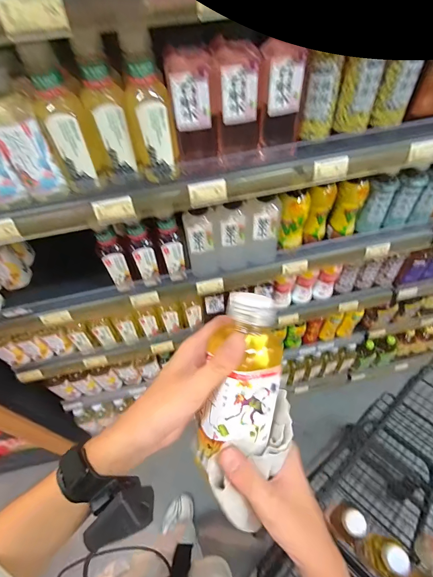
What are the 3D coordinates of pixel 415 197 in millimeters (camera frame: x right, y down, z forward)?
(471, -216, 748)

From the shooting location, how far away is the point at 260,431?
0.961ft

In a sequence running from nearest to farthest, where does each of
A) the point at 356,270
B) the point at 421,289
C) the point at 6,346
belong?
the point at 6,346 → the point at 356,270 → the point at 421,289

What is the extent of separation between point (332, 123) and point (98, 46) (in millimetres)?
392

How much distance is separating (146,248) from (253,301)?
437mm

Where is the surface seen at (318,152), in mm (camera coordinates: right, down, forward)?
(185, -248, 575)

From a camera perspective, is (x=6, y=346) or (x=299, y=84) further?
(x=6, y=346)

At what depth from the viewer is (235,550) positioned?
1266mm

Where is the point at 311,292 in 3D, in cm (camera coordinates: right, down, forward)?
(29.8, 1.3, 99.9)

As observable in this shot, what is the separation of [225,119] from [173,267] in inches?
13.42

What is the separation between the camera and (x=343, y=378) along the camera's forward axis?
1548mm

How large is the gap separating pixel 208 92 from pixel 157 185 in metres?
0.17

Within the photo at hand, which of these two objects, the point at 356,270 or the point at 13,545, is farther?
the point at 356,270

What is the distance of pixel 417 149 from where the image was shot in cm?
60.4

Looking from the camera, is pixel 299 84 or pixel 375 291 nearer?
pixel 299 84

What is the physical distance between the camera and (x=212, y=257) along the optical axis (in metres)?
0.76

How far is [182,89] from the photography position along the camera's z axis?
0.45 metres

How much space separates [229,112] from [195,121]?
55mm

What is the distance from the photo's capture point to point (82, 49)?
413 mm

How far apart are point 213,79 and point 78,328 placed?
69.2 centimetres

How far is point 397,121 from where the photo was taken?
57.9 cm

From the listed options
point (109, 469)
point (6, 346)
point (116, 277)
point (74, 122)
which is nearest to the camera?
point (109, 469)

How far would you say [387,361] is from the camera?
59.35 inches
